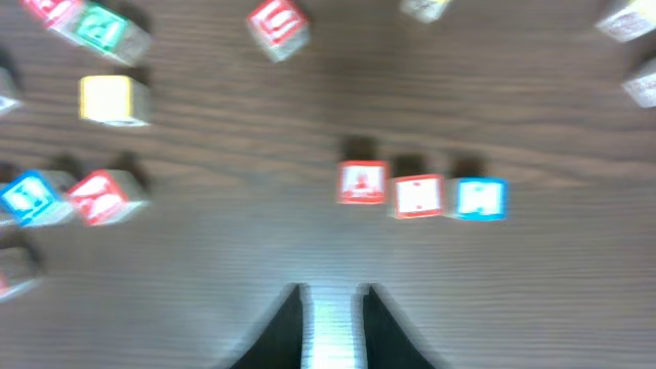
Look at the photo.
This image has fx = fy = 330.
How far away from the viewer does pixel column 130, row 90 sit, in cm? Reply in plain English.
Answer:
The estimated depth of pixel column 130, row 90 from the camera is 24.0 centimeters.
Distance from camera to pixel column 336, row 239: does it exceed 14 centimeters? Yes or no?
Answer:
yes
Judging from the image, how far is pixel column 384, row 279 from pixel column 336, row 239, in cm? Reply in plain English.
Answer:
The distance from pixel column 384, row 279 to pixel column 336, row 239 is 5.1 centimeters.
